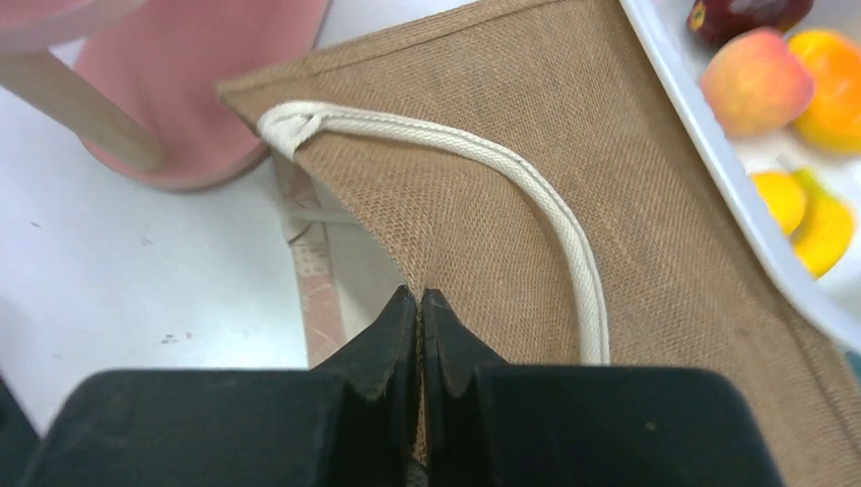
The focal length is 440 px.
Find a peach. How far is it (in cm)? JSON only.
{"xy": [757, 80], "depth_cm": 34.4}
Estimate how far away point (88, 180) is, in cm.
36.9
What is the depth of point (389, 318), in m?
0.11
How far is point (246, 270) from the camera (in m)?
0.36
